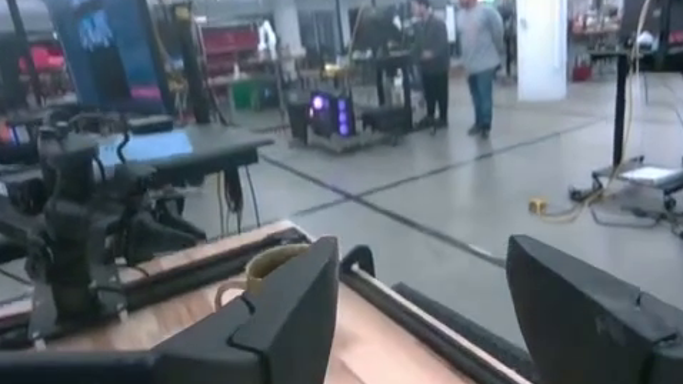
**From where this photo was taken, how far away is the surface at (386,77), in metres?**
4.54 m.

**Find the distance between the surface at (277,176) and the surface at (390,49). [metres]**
1.71 m.

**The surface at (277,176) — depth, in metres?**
3.92 m.

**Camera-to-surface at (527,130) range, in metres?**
4.37 m.

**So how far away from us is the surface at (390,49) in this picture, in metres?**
4.48 m.

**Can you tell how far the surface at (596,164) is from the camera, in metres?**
3.28 m.

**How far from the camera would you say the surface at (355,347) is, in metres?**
0.59 m.

